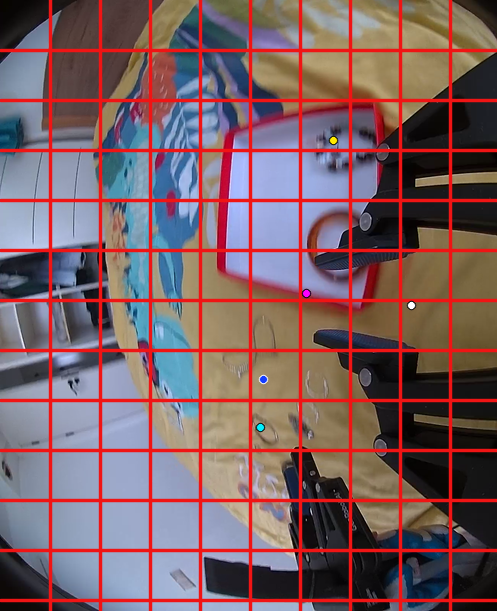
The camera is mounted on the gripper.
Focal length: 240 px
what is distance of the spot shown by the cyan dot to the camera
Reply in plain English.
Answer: Looking through the camera, the spot shown by the cyan dot is about 15.5 inches away.
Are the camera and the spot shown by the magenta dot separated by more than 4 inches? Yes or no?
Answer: Yes
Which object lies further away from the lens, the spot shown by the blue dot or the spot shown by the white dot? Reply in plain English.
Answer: Depth comparison of the spot shown by the blue dot and the spot shown by the white dot: the farther is the spot shown by the blue dot.
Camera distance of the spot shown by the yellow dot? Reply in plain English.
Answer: From where the picture was taken, the spot shown by the yellow dot is about 8.2 inches away.
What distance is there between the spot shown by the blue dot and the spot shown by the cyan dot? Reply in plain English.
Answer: A straight line from the spot shown by the blue dot to the spot shown by the cyan dot would be 4.5 inches long.
